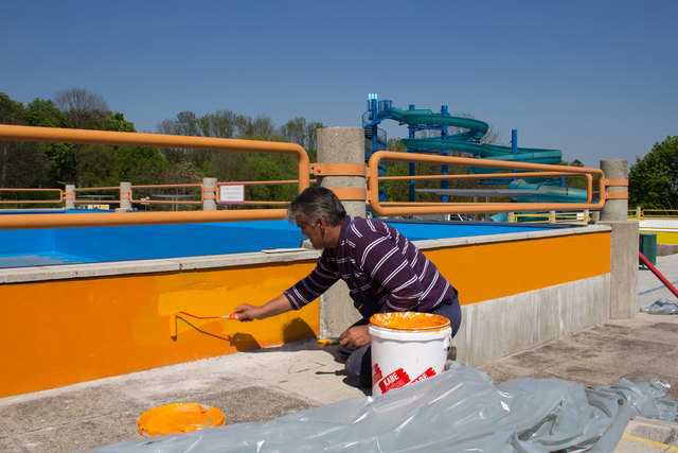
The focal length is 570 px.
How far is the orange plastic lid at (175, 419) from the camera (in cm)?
253.7
